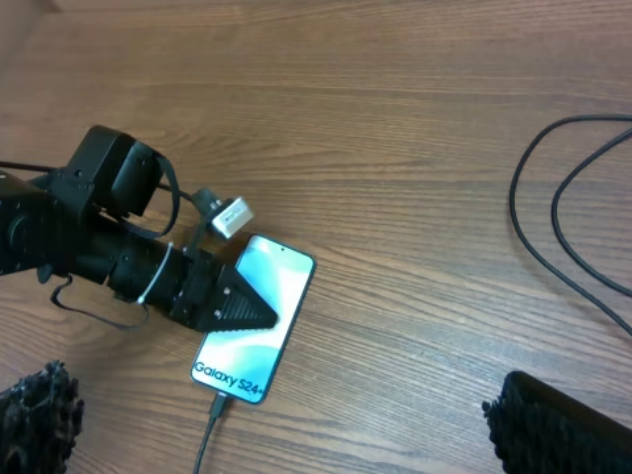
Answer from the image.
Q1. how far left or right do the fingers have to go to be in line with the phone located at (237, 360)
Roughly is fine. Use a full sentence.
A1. To be in line with the phone located at (237, 360), the fingertips should slide 6cm to the left.

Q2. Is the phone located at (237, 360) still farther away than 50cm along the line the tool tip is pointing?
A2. No

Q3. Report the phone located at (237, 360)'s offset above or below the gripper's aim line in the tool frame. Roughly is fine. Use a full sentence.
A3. The up/down move of the end effector in its own frame that lines it up with the phone located at (237, 360) is 22cm down.

